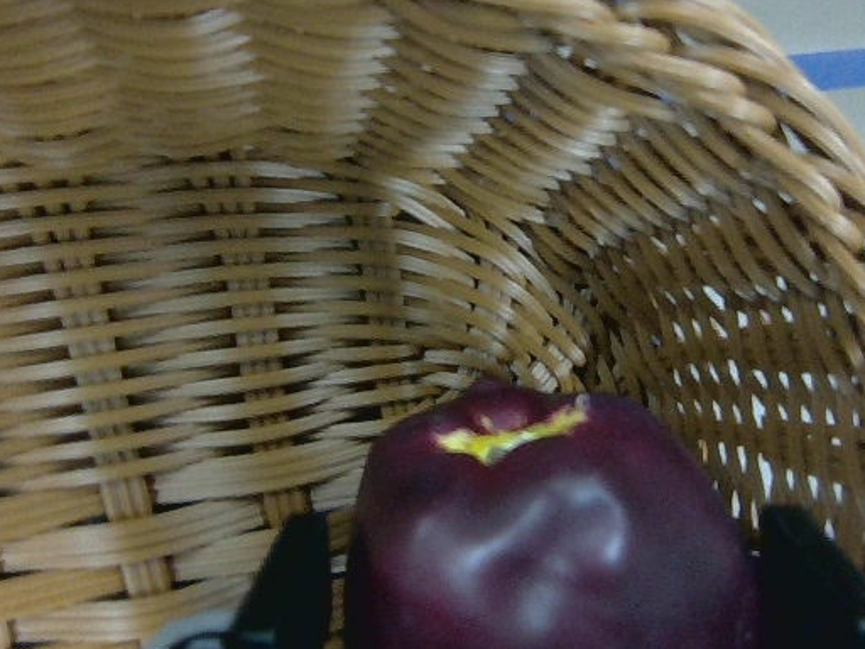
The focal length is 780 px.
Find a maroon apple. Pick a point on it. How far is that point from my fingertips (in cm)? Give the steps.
Where the fingertips would meet: pixel (541, 535), depth: about 16.0 cm
Maroon apple: pixel (534, 524), depth: about 12.4 cm
Forward = object depth - fingertip depth = 12.4 - 16.0 = -3.6 cm
Right of the fingertips: about -0.4 cm
Down from the fingertips: about -1.5 cm
Straight-line distance = sqrt(forward^2 + right^2 + down^2) = sqrt((-3.6)^2 + (-0.4)^2 + (-1.5)^2) = 3.9 cm
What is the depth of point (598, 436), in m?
0.137
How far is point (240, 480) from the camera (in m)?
0.165
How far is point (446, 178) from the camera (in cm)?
17.0
